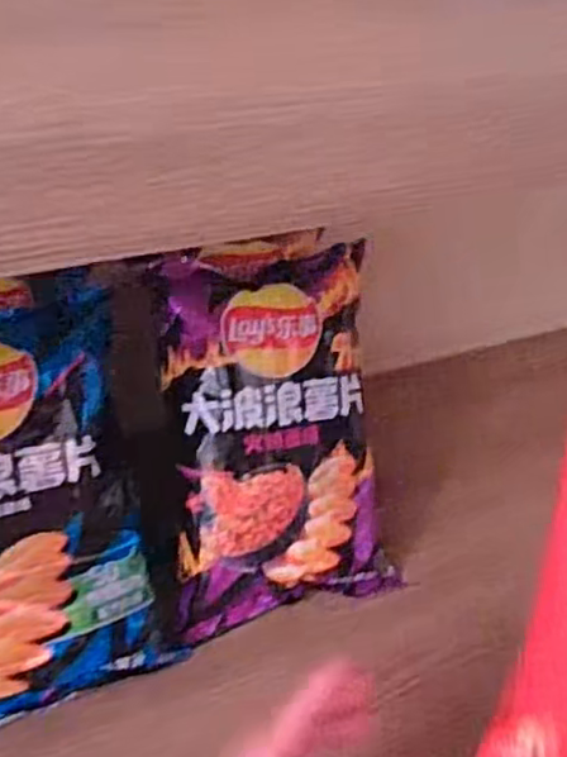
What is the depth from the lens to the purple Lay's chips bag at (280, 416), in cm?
44.6
